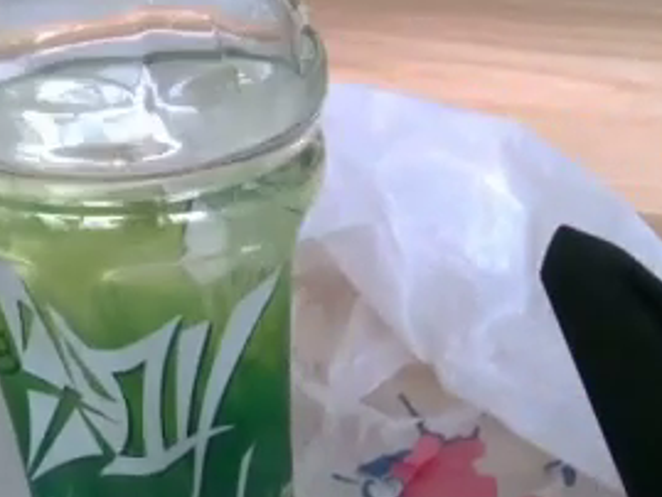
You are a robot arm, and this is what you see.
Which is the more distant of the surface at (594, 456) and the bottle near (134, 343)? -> The surface at (594, 456)
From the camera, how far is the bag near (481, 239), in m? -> 0.314 metres
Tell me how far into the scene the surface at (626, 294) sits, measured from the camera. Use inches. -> 4.5 inches
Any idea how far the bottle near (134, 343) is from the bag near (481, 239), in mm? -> 199 millimetres
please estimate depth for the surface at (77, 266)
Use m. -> 0.127 metres
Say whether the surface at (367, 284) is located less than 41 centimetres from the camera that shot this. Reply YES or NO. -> YES
